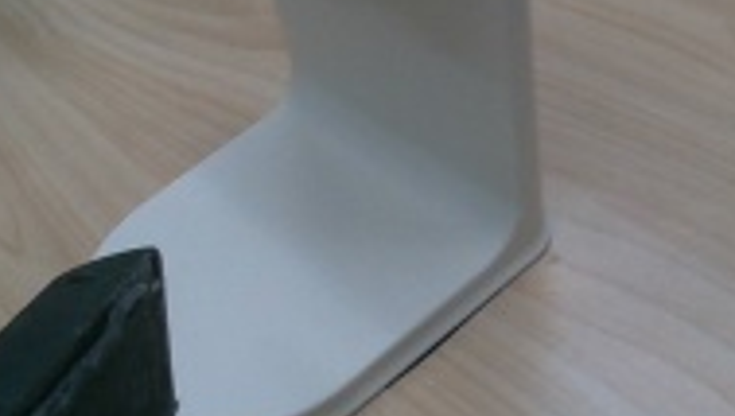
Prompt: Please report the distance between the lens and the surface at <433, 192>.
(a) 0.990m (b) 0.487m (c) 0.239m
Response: (c)

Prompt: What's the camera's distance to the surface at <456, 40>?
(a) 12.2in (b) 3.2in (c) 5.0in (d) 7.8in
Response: (d)

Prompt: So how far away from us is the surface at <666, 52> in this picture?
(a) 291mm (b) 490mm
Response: (a)

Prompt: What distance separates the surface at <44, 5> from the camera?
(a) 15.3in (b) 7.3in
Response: (a)

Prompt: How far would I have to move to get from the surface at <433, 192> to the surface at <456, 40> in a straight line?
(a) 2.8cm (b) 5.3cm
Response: (b)

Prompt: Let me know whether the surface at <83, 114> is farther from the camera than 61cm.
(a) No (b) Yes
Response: (a)

